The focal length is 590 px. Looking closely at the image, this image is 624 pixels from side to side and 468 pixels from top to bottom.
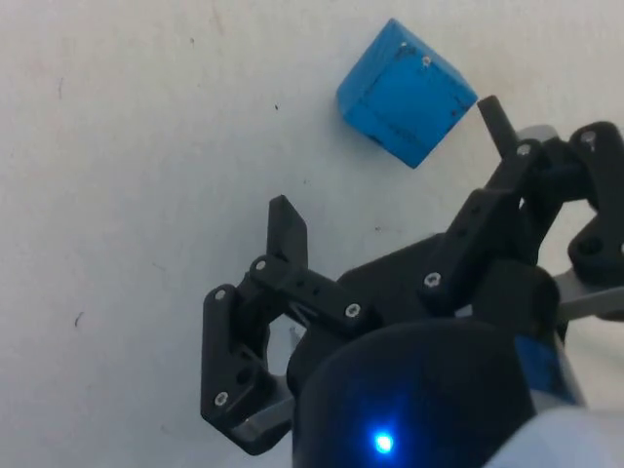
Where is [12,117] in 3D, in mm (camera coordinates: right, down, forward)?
(-177, -74, 350)

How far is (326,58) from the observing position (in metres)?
0.335

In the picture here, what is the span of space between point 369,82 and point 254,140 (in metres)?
0.092

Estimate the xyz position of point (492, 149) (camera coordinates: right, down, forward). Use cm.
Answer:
(11.0, -5.8, 36.6)

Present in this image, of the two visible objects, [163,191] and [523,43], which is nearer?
[523,43]

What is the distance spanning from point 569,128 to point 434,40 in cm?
10.1

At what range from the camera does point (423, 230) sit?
1.303 feet

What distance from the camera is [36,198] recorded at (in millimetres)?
379

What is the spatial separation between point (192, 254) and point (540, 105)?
0.240 meters

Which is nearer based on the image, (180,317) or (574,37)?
(574,37)

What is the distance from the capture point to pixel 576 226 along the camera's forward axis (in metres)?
0.396

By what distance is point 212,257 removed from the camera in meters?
0.406

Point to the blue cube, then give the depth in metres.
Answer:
(408,93), 0.295 metres

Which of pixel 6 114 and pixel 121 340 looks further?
pixel 121 340

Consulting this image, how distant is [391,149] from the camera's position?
0.311 m

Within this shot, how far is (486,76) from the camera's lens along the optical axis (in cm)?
34.2

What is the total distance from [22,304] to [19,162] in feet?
0.372

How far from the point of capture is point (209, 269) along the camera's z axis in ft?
1.349
